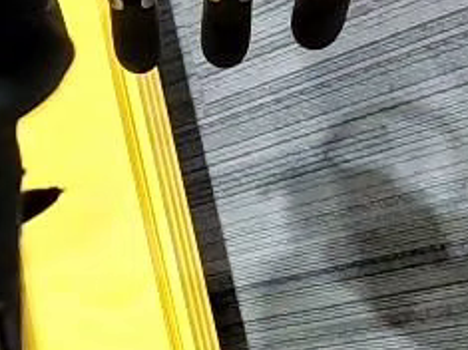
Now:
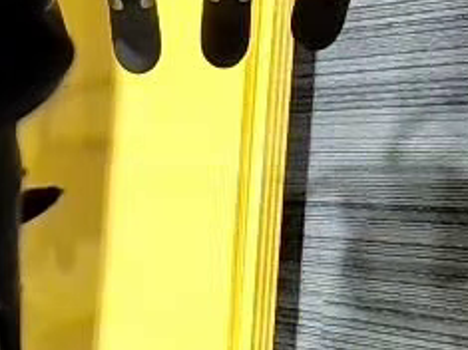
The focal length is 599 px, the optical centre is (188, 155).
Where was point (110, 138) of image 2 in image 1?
[25, 294]
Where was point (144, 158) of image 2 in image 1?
[64, 306]
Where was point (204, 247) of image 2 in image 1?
out of view
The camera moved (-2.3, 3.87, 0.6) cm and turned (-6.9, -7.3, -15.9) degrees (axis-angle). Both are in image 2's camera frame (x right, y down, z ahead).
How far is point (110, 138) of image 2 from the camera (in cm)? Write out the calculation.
In image 1: (25, 294)
Lens distortion: small
Without the rotation = (25, 294) rotated by (6.9, 7.3, 15.9) degrees = (85, 181)
Parallax in y = 181 - 138 = 43 px
Pixels from centre = 181 - 155 = 26 px
Depth = (focal length × move down - pixels from centre × move ahead) / parallax = (599 × 3.87 - 26 × 0.6) / 43 = (2318.13 - 15.6) / 43 = 2302.53 / 43 = 53.5 cm
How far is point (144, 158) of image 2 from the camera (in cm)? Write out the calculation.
In image 1: (64, 306)
Lens distortion: small
Without the rotation = (64, 306) rotated by (6.9, 7.3, 15.9) degrees = (118, 202)
Parallax in y = 202 - 158 = 44 px
Pixels from centre = 202 - 155 = 47 px
Depth = (focal length × move down - pixels from centre × move ahead) / parallax = (599 × 3.87 - 47 × 0.6) / 44 = (2318.13 - 28.2) / 44 = 2289.93 / 44 = 52.0 cm
